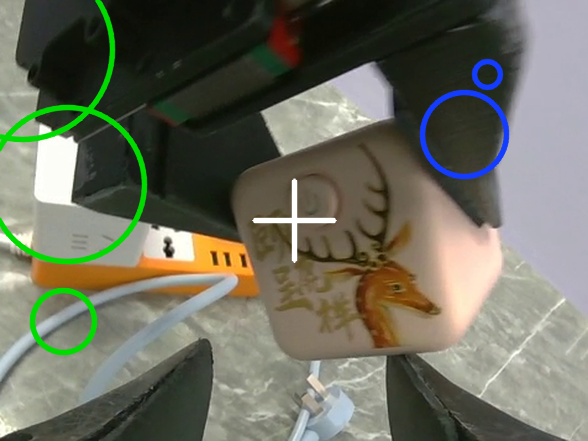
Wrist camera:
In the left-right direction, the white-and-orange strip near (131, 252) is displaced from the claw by 10.5 centimeters to the left.
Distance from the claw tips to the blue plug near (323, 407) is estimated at 19.4 centimeters.
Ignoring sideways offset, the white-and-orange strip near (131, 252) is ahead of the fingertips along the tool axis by 12.3 centimeters.
